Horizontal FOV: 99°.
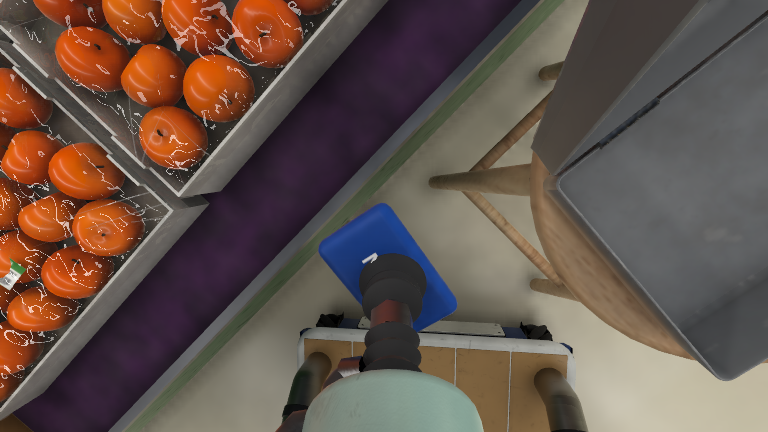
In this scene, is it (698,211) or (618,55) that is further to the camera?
(698,211)

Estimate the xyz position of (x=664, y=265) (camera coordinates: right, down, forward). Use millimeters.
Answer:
(213, 38, 251)

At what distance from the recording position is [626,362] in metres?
0.696

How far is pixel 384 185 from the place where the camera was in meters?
0.728

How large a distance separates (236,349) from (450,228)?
60.0cm

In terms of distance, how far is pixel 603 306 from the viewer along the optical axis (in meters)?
0.263

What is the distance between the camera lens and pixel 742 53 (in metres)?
0.231

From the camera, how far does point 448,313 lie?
0.410ft

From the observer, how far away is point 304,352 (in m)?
0.638

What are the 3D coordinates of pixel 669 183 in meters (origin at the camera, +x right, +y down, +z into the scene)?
(0.212, -0.024, 0.245)

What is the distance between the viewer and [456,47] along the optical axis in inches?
13.30

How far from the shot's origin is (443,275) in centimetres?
73.0

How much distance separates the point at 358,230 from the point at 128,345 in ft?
1.530

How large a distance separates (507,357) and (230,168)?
0.542 meters

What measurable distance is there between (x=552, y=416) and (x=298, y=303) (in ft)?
1.792

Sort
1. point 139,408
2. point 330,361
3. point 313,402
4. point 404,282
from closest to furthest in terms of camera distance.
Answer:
1. point 313,402
2. point 404,282
3. point 139,408
4. point 330,361

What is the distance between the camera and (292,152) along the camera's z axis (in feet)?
1.202

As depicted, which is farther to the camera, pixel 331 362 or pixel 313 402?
pixel 331 362

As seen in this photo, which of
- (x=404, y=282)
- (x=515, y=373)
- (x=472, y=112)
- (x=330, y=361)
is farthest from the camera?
(x=472, y=112)

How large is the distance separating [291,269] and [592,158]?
1.745 ft

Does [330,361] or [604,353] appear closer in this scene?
[330,361]

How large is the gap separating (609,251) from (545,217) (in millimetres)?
60

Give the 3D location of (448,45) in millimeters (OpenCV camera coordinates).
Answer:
(66, -175, 338)
